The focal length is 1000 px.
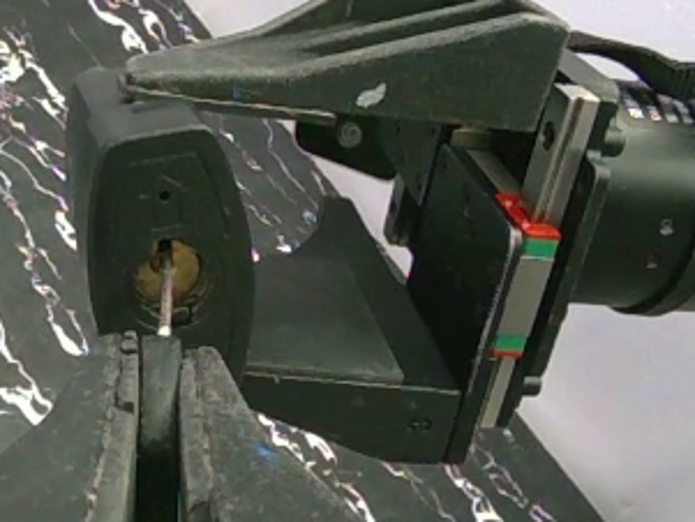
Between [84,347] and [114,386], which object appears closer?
[114,386]

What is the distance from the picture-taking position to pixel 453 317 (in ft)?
0.77

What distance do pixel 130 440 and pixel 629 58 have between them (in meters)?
0.19

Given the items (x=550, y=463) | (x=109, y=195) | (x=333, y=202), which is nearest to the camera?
(x=109, y=195)

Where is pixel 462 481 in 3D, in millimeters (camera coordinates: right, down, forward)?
(83, 166, 779)

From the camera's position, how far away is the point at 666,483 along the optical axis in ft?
2.82

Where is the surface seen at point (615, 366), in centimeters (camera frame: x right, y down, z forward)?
(20.9, 8.4, 84.8)

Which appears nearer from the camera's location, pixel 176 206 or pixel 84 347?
pixel 176 206

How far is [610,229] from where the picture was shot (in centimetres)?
23.8

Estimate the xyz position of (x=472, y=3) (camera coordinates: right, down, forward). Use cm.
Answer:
(2.6, -5.7, 22.7)

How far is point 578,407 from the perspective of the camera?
878 millimetres

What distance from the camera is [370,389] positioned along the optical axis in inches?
8.54

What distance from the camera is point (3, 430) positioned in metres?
0.55

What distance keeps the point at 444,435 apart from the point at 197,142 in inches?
3.84

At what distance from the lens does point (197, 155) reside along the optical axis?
0.17m

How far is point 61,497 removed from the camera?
0.273 feet

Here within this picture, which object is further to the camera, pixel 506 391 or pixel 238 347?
pixel 506 391

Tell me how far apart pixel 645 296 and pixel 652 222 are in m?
0.02

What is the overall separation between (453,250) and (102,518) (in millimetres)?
164

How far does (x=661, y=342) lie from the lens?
823mm

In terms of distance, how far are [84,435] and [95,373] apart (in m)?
0.02

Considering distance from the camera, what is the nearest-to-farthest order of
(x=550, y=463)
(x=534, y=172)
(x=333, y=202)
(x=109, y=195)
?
(x=109, y=195), (x=534, y=172), (x=333, y=202), (x=550, y=463)

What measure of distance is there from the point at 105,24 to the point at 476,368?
2.271ft
